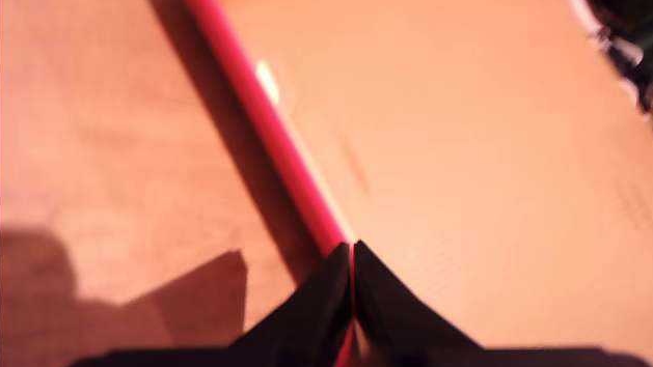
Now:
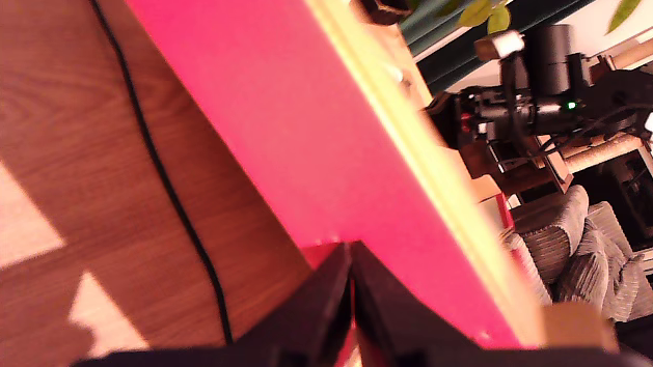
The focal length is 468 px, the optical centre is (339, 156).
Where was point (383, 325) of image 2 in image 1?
on the gripper
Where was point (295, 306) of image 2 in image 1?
on the gripper
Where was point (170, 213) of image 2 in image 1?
hidden
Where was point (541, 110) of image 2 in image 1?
out of view
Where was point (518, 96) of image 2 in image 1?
out of view
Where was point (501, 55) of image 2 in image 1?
out of view
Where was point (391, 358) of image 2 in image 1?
on the gripper
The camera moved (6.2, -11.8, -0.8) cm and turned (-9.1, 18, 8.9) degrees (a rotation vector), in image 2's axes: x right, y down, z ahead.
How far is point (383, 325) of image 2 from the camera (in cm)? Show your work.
Same point in image 1: it moves with the camera, so can't triangulate
Depth ≈ 8.7 cm
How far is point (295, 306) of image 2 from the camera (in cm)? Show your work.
Same point in image 1: it moves with the camera, so can't triangulate
Depth ≈ 9.4 cm
